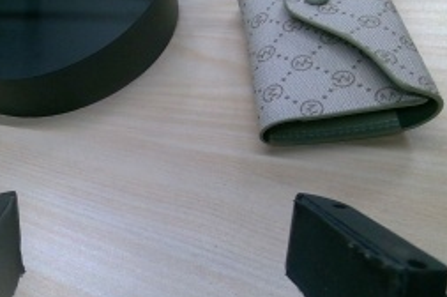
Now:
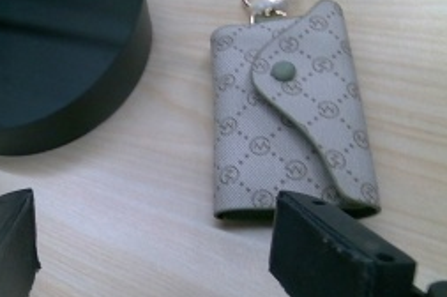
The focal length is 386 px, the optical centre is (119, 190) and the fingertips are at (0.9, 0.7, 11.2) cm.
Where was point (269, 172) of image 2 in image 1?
[315, 83]
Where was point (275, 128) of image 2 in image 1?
[315, 47]
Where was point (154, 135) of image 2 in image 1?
[188, 83]
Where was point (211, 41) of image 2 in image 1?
out of view
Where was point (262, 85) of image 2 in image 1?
[297, 10]
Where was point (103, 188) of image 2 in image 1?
[137, 132]
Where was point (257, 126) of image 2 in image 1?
[296, 47]
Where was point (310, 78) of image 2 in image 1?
[344, 1]
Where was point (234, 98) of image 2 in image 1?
[269, 30]
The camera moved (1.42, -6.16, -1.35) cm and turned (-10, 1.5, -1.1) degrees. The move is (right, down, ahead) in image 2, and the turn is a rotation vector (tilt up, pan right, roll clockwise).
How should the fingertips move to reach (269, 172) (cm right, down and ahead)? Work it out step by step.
Same point in image 1: (315, 83)
Lens distortion: small
Corrected for the turn = (315, 83) rotated by (10, -1.5, 1.1) degrees = (318, 12)
Shift in y = 12 - 172 = -160 px
Pixels from centre = 12 - 190 = -178 px
Depth = (focal length × move down - pixels from centre × move ahead) / shift = (386 × (-6.16) - (-178) × (-1.35)) / (-160) = (-2377.76 - 240.3) / (-160) = -2618.06 / (-160) = 16.4 cm
Right of the camera = (x - centre x) × depth / focal length = (269 - 119) × 16.4 / 386 = 6.4 cm
Down from the camera = (y - centre y) × depth / focal length = (172 - 190) × 16.4 / 386 = -0.8 cm
Offset = (right, down, depth) - fingertips = (6.4, -0.8, 16.4) - (0.9, 0.7, 11.2) = (5.5, -1.5, 5.2) cm
Between the fingers? no
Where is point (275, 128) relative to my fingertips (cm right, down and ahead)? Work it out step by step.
Same point in image 1: (315, 47)
Lens distortion: small
Corrected for the turn = (315, 47) rotated by (10, -1.5, 1.1) degrees = (322, -29)
Shift in y = -29 - 128 = -157 px
Pixels from centre = -29 - 190 = -219 px
Depth = (focal length × move down - pixels from centre × move ahead) / shift = (386 × (-6.16) - (-219) × (-1.35)) / (-157) = (-2377.76 - 295.65) / (-157) = -2673.41 / (-157) = 17.0 cm
Right of the camera = (x - centre x) × depth / focal length = (275 - 119) × 17.0 / 386 = 6.9 cm
Down from the camera = (y - centre y) × depth / focal length = (128 - 190) × 17.0 / 386 = -2.7 cm
Offset = (right, down, depth) - fingertips = (6.9, -2.7, 17.0) - (0.9, 0.7, 11.2) = (6.0, -3.4, 5.8) cm
Between the fingers? no
